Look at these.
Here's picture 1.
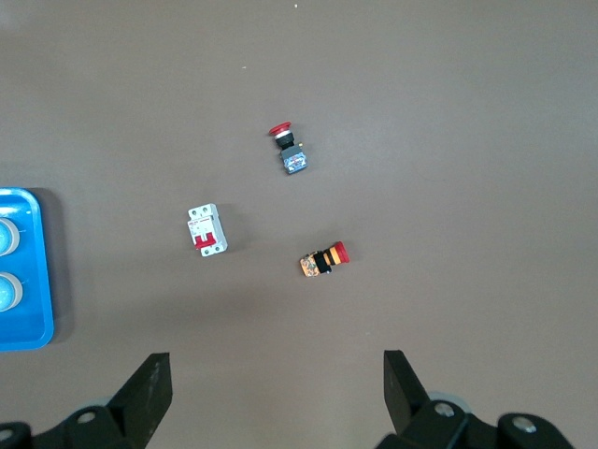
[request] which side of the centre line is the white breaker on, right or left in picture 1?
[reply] left
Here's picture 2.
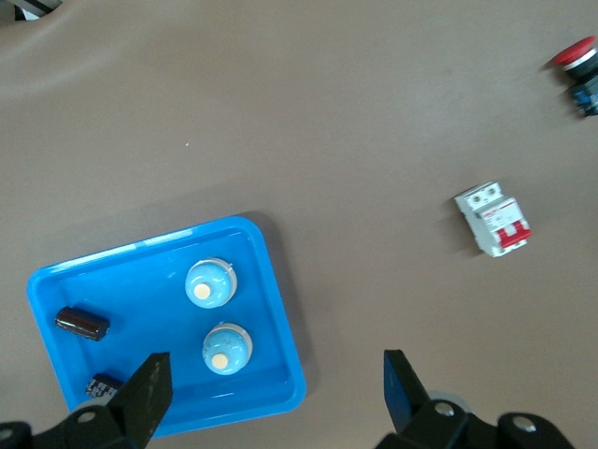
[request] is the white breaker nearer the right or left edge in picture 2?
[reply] right
